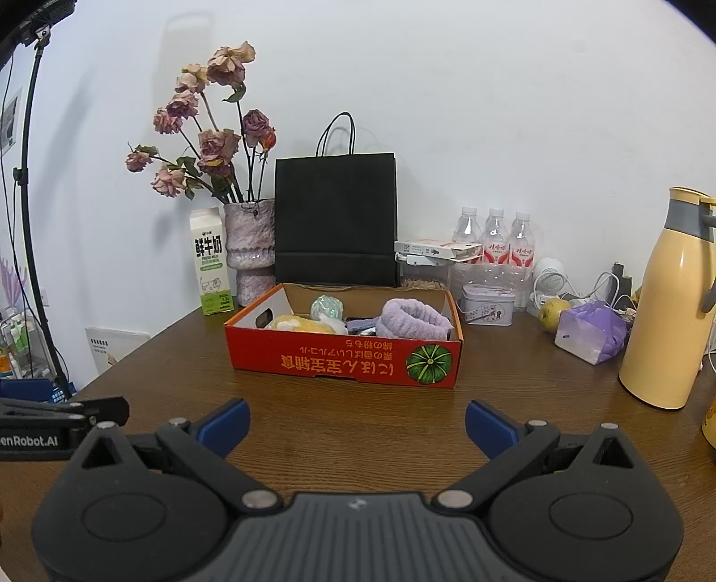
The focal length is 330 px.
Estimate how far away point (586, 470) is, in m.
0.056
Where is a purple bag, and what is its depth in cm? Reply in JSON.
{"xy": [590, 331], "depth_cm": 46.6}
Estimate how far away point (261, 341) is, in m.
0.446
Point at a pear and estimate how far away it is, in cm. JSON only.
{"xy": [552, 313], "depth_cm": 55.9}
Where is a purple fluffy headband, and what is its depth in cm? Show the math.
Pixel: (412, 318)
Edge pixels: (378, 317), (450, 321)
Apparent size = sqrt((450 - 378)^2 + (321 - 317)^2) = 72 px
True size ≈ 9.7 cm
Distance = focal length * true size / apparent size = 330 * 9.7 / 72 = 44.5 cm
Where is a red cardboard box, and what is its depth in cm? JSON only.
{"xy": [344, 358], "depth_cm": 43.4}
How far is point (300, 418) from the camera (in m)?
0.374
